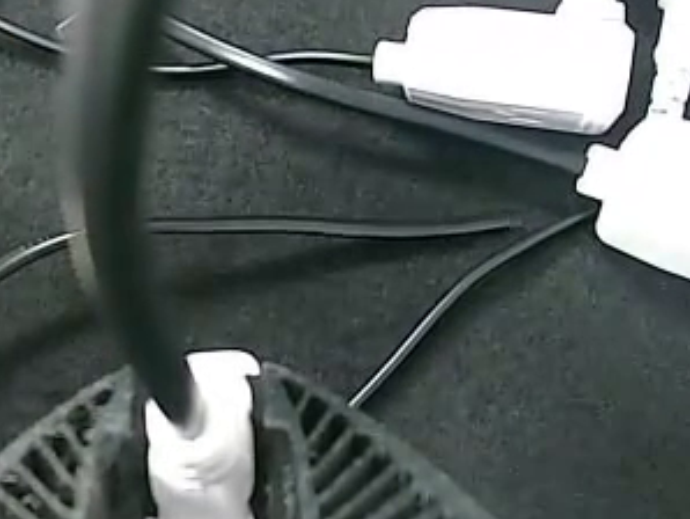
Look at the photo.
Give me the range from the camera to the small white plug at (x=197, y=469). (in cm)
around 12.2 cm

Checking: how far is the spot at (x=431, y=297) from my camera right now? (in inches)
around 9.4 in

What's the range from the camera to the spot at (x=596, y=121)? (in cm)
around 24.0 cm

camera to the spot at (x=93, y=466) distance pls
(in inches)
around 4.3 in

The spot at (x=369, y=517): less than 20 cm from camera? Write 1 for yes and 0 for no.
1

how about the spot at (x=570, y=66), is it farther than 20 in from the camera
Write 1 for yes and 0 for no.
0

